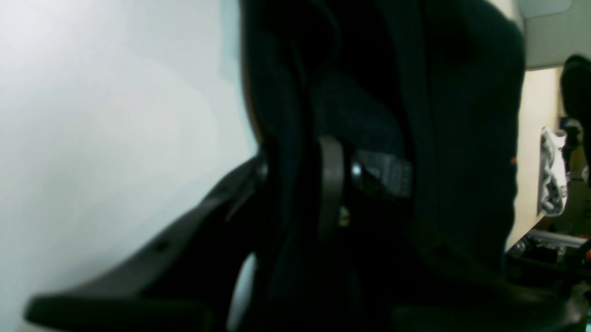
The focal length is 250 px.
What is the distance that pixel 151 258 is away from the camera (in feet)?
0.18

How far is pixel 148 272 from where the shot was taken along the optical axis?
0.05 m

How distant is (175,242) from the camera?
6.0 centimetres

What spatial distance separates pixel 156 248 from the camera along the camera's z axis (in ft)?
0.19

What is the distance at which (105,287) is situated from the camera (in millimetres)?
48

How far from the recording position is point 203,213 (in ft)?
0.23

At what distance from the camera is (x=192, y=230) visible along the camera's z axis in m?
0.06

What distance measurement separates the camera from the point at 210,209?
0.235 ft

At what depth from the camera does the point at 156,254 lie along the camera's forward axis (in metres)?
0.06
